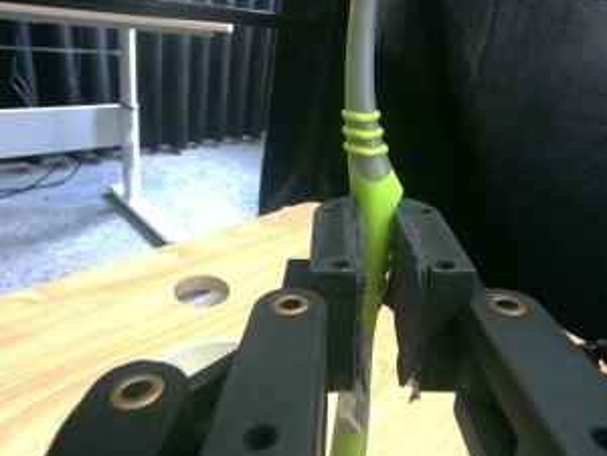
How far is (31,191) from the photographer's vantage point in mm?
1796

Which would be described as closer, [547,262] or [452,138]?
[547,262]

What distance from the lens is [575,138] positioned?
1.045m

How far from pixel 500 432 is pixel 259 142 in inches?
106.49

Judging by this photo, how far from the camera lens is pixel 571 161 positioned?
106.3 centimetres

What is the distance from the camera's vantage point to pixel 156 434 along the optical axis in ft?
0.168

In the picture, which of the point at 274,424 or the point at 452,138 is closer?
the point at 274,424

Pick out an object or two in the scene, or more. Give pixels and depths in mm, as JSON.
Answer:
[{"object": "toothbrush", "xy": [367, 163], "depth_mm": 96}]

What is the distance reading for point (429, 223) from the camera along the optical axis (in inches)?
3.65

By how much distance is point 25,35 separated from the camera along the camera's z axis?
5.410 feet

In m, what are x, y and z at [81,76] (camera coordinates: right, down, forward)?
(-0.910, -0.626, 1.857)

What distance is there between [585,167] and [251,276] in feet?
3.231

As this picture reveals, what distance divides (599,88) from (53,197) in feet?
6.128

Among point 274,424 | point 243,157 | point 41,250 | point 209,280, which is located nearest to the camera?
point 274,424

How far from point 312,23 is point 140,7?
523 millimetres

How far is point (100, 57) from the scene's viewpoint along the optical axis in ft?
6.029

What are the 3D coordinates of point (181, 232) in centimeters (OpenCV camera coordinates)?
(-44.1, 1.4, 162.8)

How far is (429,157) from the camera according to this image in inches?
53.20
